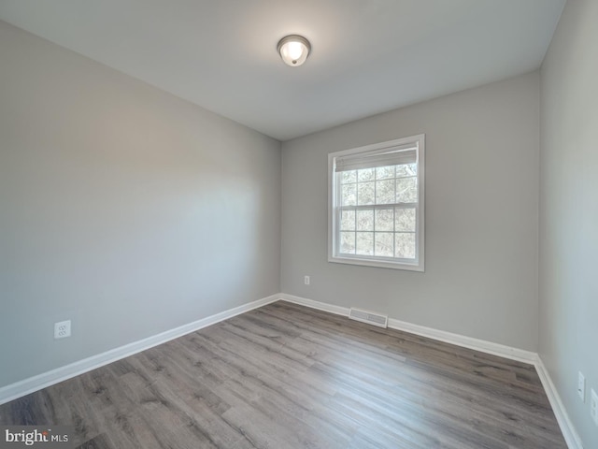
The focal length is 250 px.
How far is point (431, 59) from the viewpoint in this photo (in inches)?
77.4

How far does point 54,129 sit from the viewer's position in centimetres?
185

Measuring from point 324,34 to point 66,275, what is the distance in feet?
8.69

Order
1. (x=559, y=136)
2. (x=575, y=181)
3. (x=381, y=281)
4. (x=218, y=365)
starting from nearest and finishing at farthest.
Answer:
(x=575, y=181) → (x=559, y=136) → (x=218, y=365) → (x=381, y=281)

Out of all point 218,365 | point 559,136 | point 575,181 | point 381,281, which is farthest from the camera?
point 381,281

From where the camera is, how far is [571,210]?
4.68 feet

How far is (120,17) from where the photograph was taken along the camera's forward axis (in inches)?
63.0

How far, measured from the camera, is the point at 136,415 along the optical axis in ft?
5.02

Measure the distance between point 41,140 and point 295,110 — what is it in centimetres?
226

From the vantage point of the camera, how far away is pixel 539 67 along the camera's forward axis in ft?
6.72

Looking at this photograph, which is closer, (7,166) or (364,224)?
(7,166)

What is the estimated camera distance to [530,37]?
5.69 feet

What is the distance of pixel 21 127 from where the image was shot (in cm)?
171

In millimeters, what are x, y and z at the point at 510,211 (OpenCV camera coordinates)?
(1895, -113, 2193)

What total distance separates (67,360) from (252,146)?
9.46 feet

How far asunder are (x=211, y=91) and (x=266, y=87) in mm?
571

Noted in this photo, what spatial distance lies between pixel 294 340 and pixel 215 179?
6.70 ft

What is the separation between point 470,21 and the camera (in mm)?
1606

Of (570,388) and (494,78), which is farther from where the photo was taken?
(494,78)

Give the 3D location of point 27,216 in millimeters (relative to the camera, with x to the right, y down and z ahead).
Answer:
(-1925, -56, 1737)

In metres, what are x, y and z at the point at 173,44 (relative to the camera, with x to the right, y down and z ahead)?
(-0.94, -1.35, 1.83)

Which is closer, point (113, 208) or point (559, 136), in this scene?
point (559, 136)

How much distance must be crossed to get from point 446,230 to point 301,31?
220cm
